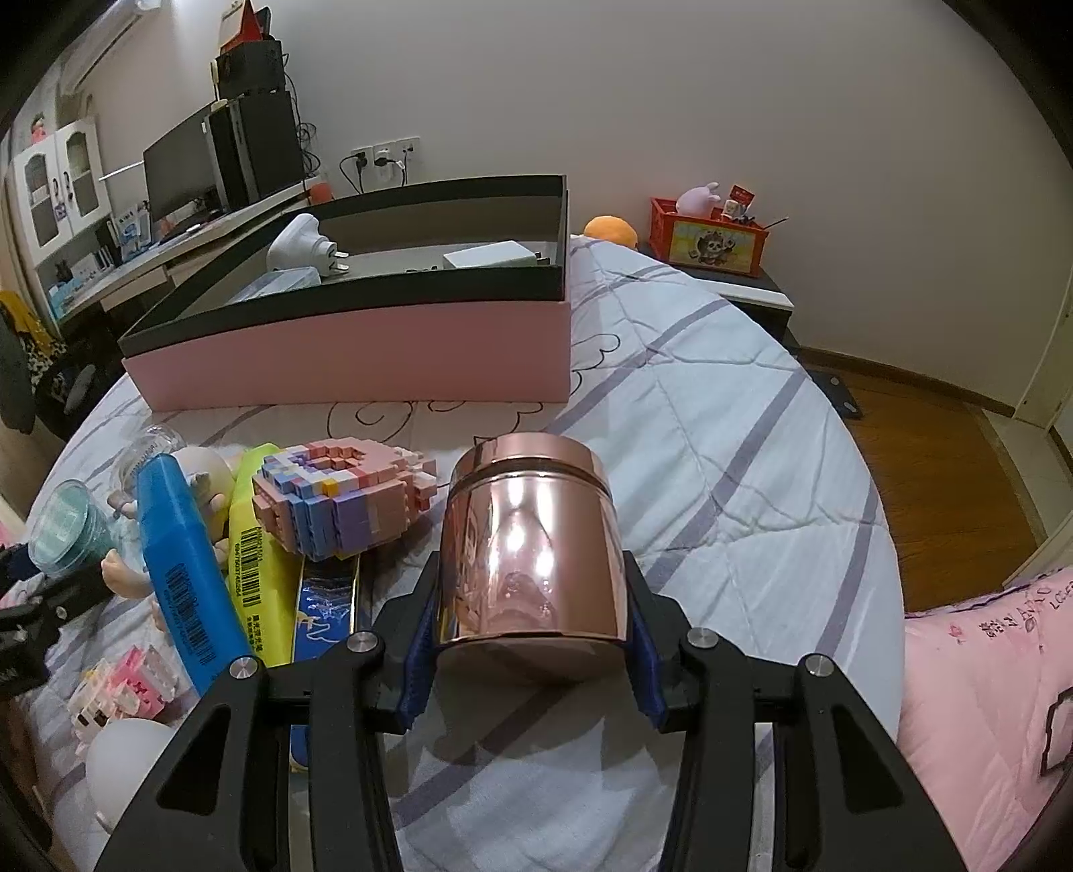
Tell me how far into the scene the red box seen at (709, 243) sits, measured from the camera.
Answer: 96.1 centimeters.
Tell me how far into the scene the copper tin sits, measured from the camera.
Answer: 8.6 centimeters.
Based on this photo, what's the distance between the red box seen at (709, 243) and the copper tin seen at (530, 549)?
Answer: 118.6 centimeters.
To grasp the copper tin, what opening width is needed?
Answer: 4.3 centimeters.
